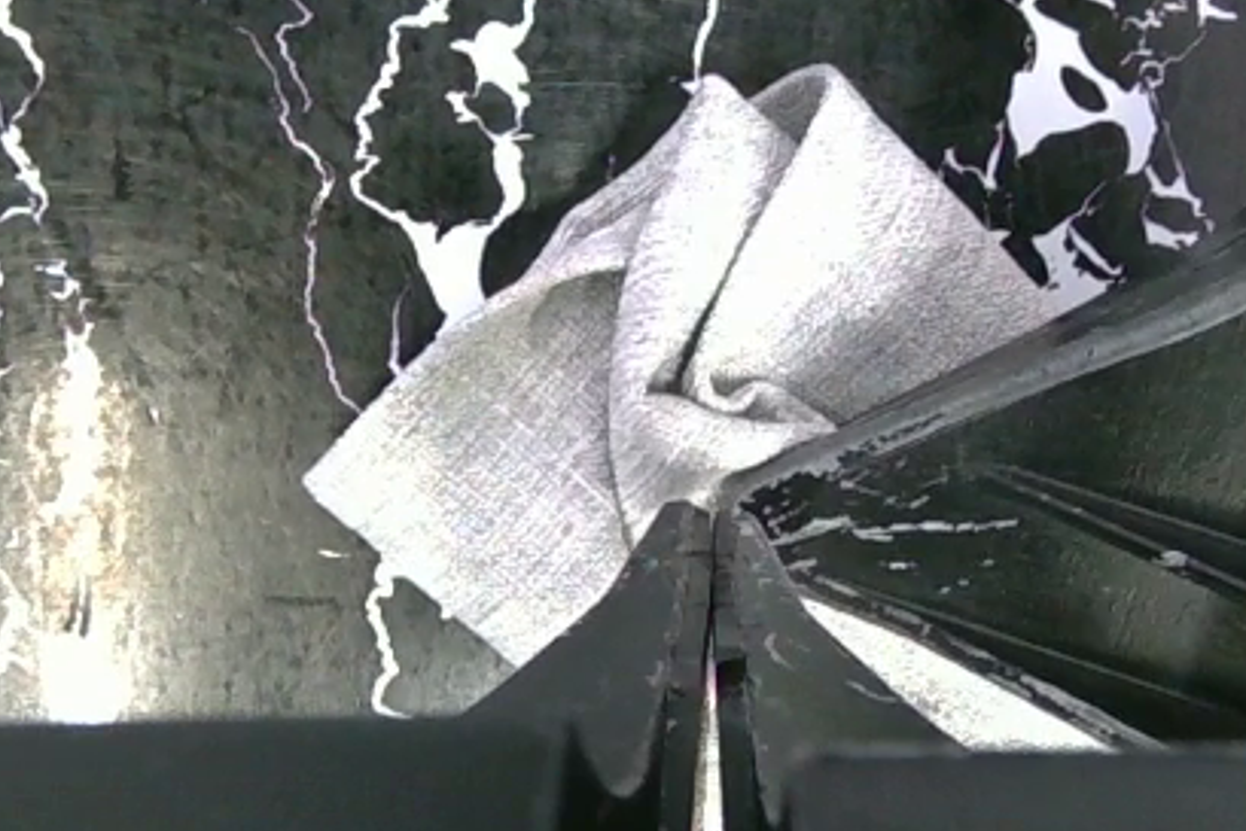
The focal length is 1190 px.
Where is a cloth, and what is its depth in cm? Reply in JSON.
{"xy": [775, 275], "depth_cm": 16.6}
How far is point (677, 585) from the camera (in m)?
0.115
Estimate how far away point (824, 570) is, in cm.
15.4
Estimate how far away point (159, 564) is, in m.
0.166
